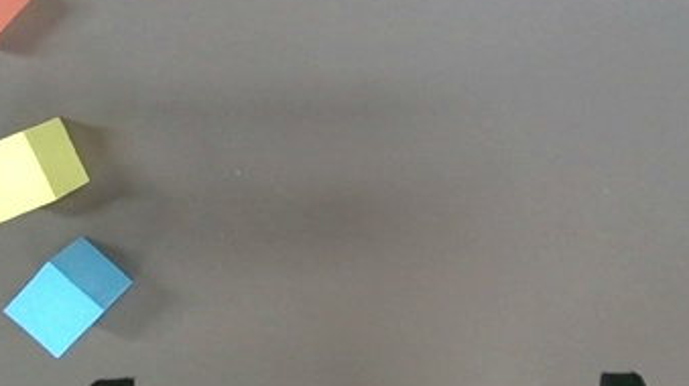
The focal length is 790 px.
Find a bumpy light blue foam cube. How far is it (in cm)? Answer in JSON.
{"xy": [80, 283], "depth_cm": 62.8}
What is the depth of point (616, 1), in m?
0.623
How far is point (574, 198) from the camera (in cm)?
65.3
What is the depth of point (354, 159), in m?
0.656
